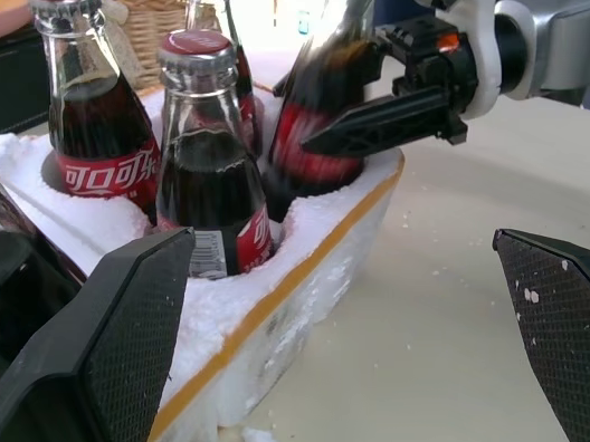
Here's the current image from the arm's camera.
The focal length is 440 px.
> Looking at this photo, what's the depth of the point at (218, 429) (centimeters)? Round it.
Estimated at 23 centimeters.
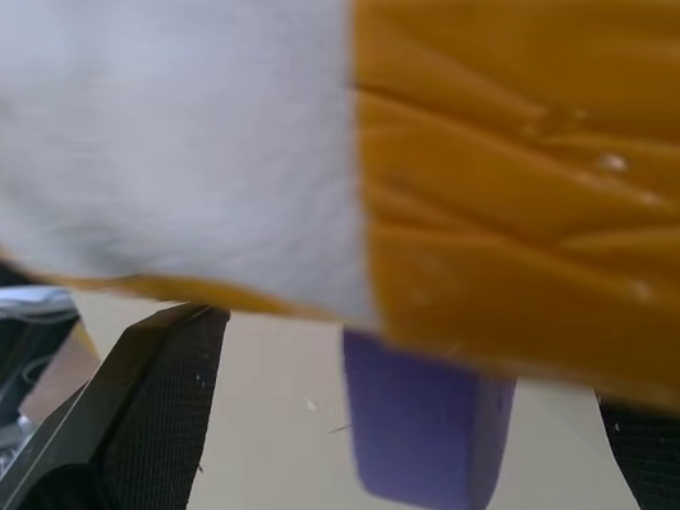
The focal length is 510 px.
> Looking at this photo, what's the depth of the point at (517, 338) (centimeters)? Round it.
Estimated at 6 centimeters.
